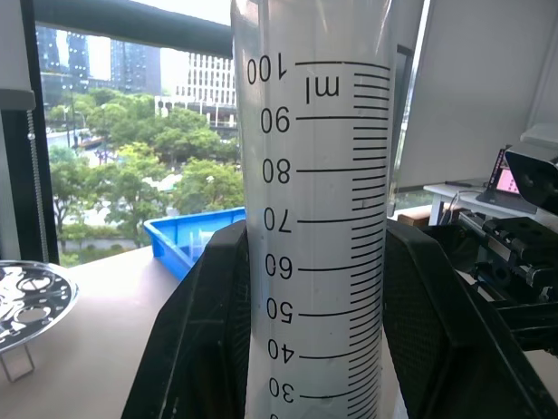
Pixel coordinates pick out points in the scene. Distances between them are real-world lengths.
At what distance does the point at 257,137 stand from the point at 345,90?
19 millimetres

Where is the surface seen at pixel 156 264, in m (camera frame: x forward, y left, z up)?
(0.567, 0.195, -0.088)

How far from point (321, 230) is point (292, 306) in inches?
0.72

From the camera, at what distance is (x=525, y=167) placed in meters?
0.170

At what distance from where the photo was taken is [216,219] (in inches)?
26.96

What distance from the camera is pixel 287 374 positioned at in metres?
0.081

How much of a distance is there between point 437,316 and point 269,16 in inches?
2.43

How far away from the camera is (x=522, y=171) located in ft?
0.573

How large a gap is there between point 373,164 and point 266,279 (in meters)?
0.033

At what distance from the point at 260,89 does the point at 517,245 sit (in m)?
0.152

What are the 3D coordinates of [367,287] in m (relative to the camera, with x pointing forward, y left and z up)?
(0.078, -0.019, -0.017)

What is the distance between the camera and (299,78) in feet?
0.221

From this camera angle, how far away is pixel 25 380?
1.036 feet

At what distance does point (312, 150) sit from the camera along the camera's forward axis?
6.9 centimetres

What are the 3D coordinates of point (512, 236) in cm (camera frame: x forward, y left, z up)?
(17.0, -11.1, -1.3)

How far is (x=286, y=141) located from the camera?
0.070m

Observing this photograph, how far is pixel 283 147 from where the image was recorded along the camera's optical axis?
7.0 cm
